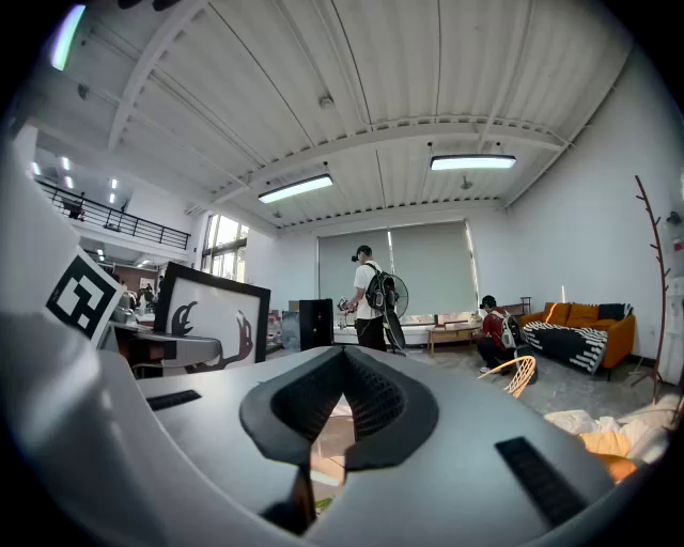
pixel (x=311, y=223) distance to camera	3.973 metres
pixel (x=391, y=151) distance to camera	1.869 metres
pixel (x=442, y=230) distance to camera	3.232 metres
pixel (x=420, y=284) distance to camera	3.215 metres
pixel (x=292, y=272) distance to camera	4.027 metres
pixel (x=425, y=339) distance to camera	2.802 metres
